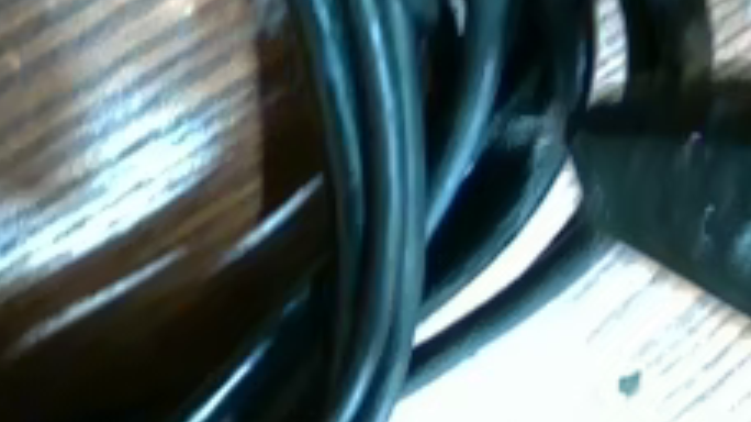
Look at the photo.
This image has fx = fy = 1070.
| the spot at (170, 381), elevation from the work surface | 0.0 cm. |
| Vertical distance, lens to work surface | 9.1 cm. |
